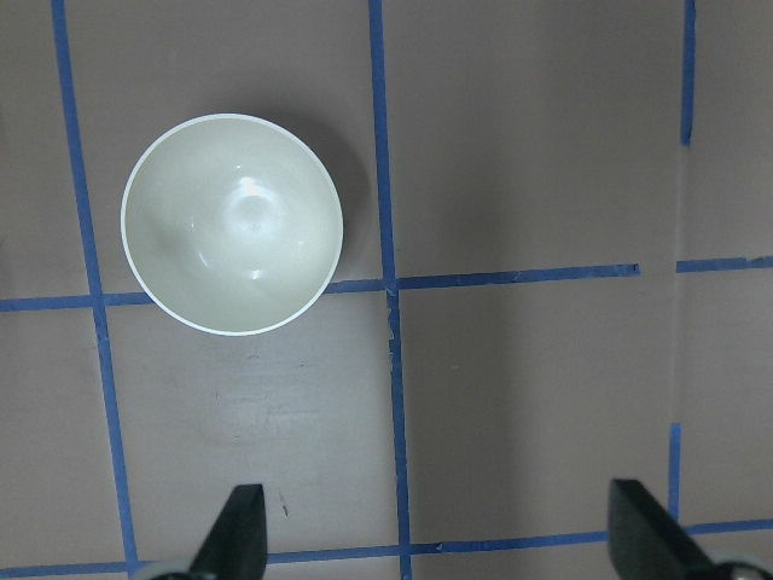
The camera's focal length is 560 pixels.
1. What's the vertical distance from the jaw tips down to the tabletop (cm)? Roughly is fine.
approx. 31 cm
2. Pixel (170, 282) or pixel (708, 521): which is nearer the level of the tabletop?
pixel (708, 521)
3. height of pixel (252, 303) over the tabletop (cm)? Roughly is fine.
approx. 3 cm
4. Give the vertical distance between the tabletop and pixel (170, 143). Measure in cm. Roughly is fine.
approx. 6 cm
